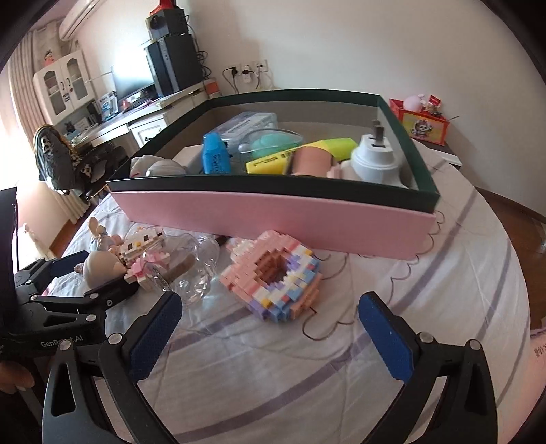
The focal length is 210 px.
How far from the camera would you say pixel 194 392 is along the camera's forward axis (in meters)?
0.090

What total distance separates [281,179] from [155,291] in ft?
0.398

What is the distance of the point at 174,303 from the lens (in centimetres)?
9.6

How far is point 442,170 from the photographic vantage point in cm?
18.1

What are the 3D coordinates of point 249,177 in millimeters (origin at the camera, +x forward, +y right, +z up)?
(117, -11, 32)

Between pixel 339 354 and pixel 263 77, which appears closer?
pixel 339 354

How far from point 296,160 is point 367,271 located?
0.094 m

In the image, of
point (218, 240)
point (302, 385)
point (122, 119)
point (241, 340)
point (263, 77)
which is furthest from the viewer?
point (263, 77)

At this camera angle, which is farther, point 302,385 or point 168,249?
point 168,249

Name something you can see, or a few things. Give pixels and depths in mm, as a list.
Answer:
- white plug (375,161): 124 mm
- box (273,212): 129 mm
- pastel brick doughnut (273,277): 118 mm

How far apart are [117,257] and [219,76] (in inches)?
54.50

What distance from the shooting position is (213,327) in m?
0.118

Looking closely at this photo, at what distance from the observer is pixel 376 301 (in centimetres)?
9.1

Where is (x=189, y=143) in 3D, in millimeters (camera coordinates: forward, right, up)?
(270, -115, 130)

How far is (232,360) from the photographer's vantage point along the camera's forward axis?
104 millimetres

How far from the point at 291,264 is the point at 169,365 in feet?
0.329

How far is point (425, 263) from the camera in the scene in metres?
0.119

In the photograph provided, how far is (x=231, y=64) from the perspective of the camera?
97.7 cm
